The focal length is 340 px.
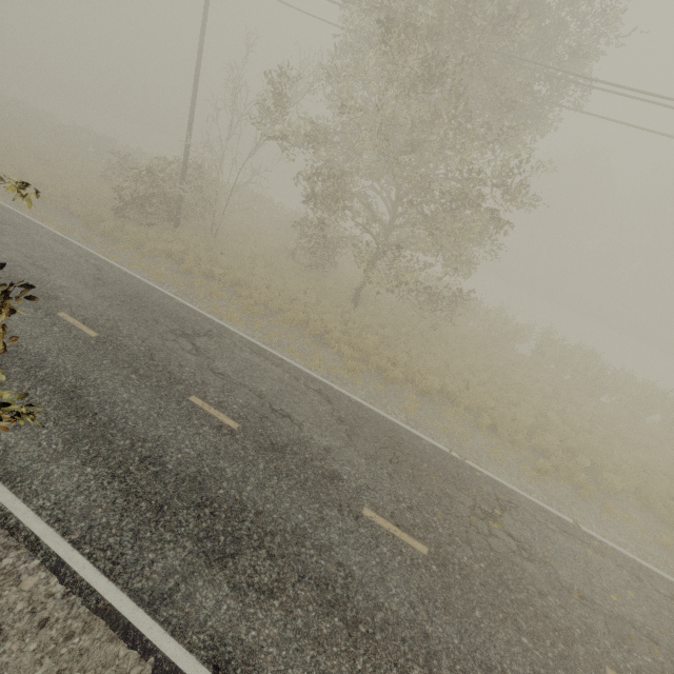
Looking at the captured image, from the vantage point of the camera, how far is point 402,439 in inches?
386

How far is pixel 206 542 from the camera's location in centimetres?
587

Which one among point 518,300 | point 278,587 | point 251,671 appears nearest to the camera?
point 251,671

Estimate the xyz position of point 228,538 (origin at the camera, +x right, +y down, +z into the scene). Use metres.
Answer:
(-1.95, 3.61, 6.03)

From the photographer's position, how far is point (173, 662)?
4.57m

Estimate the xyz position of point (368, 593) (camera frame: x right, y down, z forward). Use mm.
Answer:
(548, 4524, 5945)

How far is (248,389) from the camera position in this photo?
31.2 feet

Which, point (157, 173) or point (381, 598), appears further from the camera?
point (157, 173)

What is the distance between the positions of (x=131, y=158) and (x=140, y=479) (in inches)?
981

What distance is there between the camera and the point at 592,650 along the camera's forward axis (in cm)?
629

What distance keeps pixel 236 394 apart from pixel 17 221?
13.1 metres

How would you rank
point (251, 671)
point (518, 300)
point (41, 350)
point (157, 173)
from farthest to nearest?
point (518, 300)
point (157, 173)
point (41, 350)
point (251, 671)

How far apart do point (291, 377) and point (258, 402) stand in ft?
5.72

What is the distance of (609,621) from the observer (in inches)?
271

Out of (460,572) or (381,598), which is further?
(460,572)

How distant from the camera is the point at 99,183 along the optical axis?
21.7m

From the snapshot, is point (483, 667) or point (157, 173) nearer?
point (483, 667)

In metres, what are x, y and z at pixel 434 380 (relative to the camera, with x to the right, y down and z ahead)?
(3.64, 1.63, 12.58)

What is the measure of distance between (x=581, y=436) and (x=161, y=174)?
23.5 metres
